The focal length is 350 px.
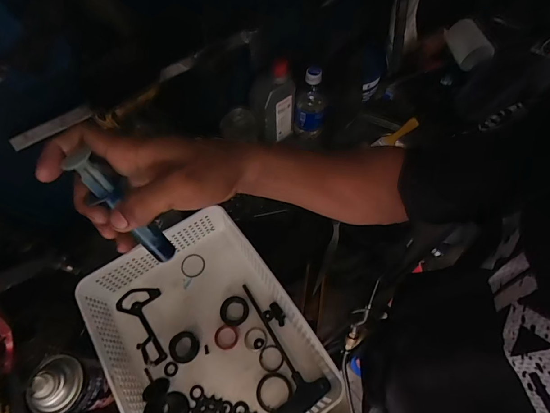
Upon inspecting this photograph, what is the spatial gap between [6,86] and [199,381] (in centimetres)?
44.9

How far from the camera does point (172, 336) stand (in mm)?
538

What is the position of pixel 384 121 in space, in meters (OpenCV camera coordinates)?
(0.241, -0.187, 0.770)

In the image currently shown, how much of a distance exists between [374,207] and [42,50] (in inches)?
16.14

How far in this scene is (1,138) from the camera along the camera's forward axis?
430 millimetres

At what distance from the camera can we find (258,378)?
50.6 cm

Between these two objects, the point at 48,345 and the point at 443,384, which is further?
the point at 48,345

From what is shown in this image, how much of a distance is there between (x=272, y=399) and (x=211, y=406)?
8.6 cm

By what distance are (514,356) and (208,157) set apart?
25.2 cm

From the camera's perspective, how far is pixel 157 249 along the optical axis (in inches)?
12.70

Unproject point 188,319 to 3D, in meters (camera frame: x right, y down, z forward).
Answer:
(-0.136, 0.177, 0.546)

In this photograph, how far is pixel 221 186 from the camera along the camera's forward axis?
0.27 m

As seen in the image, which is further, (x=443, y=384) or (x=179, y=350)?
(x=179, y=350)

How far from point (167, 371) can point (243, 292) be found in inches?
6.23

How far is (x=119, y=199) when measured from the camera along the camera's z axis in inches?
10.93

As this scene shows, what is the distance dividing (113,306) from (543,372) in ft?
1.82

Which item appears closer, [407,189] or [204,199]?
[204,199]

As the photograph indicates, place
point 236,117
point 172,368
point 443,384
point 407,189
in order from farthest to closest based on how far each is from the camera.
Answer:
point 236,117
point 172,368
point 407,189
point 443,384

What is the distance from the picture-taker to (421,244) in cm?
59.8

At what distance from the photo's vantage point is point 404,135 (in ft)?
2.41

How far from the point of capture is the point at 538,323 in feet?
0.70

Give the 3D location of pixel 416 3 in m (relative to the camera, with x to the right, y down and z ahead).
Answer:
(0.308, -0.440, 0.760)

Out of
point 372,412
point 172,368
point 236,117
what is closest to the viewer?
point 372,412
